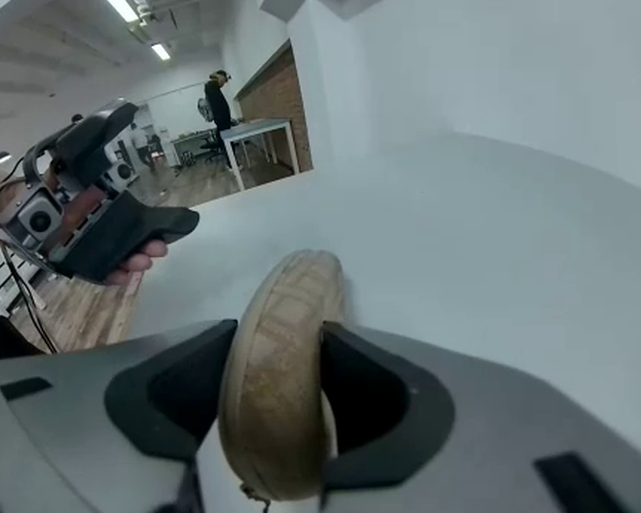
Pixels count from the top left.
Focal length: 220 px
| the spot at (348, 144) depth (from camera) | 127 centimetres. |
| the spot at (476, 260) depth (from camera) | 25 centimetres. |
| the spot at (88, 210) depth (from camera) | 13 centimetres. |
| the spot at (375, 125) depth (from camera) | 111 centimetres. |
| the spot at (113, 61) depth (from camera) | 260 centimetres. |
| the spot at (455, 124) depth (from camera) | 71 centimetres. |
